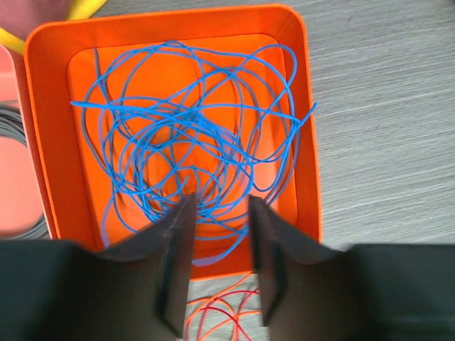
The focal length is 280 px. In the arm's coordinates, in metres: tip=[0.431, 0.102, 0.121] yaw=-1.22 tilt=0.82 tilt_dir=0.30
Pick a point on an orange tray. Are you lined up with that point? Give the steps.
Orange tray: at (75, 186)
Going straight down, the gripper lands at: (219, 185)
Gap right in the image ≈ -0.114 m
Gap up in the image ≈ 0.001 m
Image right, in the arm's axes = (cos(yaw), sin(yaw)) = (cos(-1.22), sin(-1.22)) = (0.344, -0.939)
Image up, in the arm's axes = (-sin(yaw), cos(yaw)) = (0.939, 0.344)
Move = gap right × image right + gap up × image up = -0.114 × (0.344, -0.939) + 0.001 × (0.939, 0.344) = (-0.038, 0.107) m
Goal = tip + move = (0.431, 0.102) + (-0.038, 0.107) = (0.393, 0.209) m
Length of the move = √((-0.038)² + 0.107²) = 0.114 m
Lined up (within 0.02 m)? 0.114 ≥ 0.02, so no
